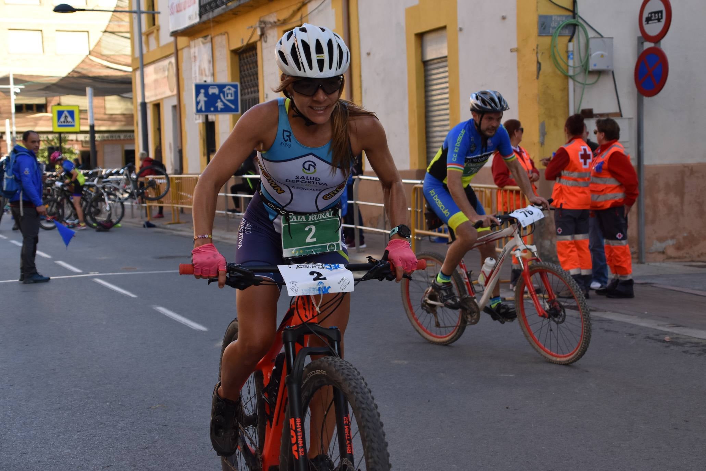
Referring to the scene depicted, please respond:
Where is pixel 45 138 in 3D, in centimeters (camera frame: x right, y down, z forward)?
(-1885, -594, 5306)

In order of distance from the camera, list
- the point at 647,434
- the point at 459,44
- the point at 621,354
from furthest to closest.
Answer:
the point at 459,44 → the point at 621,354 → the point at 647,434

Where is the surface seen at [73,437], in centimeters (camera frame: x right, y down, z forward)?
(-154, 111, 476)

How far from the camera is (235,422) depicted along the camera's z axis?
372cm

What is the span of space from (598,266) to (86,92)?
1132 inches

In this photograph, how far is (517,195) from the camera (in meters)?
9.36

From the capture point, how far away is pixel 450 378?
5891 millimetres

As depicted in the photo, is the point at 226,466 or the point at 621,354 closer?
the point at 226,466

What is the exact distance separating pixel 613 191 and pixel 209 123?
18.4 m

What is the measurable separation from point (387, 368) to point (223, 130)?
63.4ft

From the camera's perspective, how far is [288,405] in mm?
3023

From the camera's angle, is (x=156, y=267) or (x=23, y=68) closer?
(x=156, y=267)

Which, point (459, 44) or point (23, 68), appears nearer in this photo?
point (459, 44)

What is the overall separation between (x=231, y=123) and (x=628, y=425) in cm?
2039

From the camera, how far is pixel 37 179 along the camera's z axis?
37.4 feet

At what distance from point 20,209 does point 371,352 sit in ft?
21.8

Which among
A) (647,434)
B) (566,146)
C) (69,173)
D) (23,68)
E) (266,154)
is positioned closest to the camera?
(266,154)

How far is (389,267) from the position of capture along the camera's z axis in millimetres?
3193

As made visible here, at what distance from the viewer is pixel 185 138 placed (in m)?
27.4

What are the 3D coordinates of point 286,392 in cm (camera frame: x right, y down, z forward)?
(-24, 58, 317)

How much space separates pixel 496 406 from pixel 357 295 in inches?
178

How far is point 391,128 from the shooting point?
16938 mm

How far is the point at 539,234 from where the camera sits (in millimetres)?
11969
